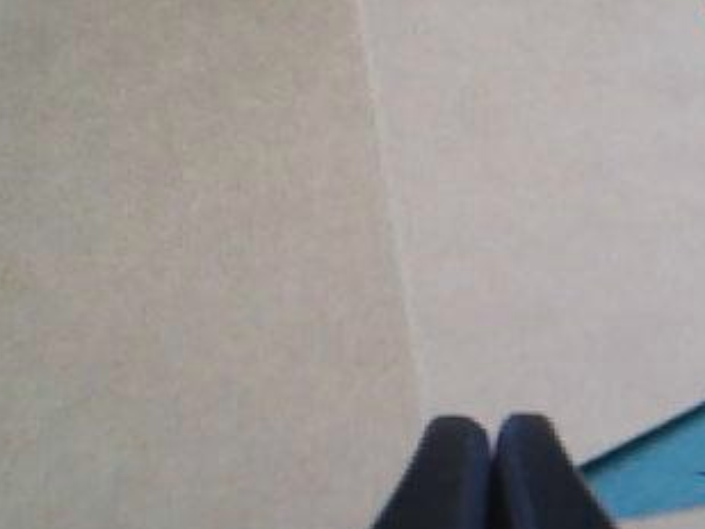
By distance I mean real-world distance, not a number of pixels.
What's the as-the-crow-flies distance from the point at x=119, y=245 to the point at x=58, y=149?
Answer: approximately 3.5cm
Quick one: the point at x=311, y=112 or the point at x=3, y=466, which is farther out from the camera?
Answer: the point at x=311, y=112
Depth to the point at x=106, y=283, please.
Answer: approximately 27.2cm
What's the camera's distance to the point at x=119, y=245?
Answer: approximately 27.8cm
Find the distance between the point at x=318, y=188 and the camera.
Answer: approximately 28.3cm
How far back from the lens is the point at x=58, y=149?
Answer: approximately 29.4cm
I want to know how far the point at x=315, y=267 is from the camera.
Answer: approximately 27.1cm
